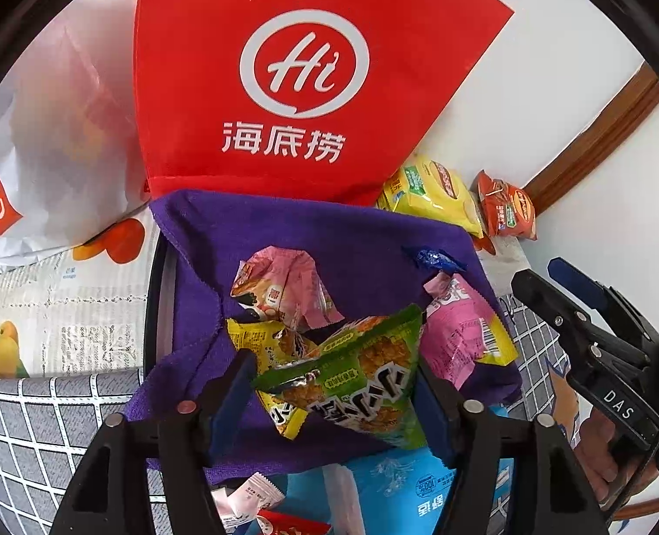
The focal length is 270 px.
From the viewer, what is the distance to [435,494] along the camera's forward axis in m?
0.117

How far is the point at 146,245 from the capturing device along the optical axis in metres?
0.203

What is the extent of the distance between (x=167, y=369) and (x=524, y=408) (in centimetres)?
39.1

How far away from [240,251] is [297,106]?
128 mm

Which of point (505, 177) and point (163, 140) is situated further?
point (505, 177)

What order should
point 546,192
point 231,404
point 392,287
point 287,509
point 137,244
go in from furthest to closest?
1. point 546,192
2. point 392,287
3. point 137,244
4. point 287,509
5. point 231,404

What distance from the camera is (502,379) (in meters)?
0.223

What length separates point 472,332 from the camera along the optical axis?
192 millimetres

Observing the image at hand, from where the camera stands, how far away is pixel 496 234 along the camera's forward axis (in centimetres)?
40.6

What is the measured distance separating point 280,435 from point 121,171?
0.250 metres

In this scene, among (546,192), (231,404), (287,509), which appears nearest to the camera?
(231,404)

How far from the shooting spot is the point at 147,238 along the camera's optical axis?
206 mm

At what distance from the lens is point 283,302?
6.66 inches

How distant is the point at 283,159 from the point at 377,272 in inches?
5.46

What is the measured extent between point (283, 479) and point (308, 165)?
245mm

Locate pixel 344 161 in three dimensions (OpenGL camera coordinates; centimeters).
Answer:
(1.3, 9.1, -21.7)

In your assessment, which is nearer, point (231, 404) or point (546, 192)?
point (231, 404)

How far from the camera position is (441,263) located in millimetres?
265

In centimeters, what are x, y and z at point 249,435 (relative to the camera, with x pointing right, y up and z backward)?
(-5.5, -11.3, -15.1)

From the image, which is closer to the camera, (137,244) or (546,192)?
(137,244)

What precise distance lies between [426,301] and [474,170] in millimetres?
317

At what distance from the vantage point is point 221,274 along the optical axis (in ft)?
0.676

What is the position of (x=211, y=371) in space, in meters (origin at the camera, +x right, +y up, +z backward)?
(-0.084, -0.073, -0.167)
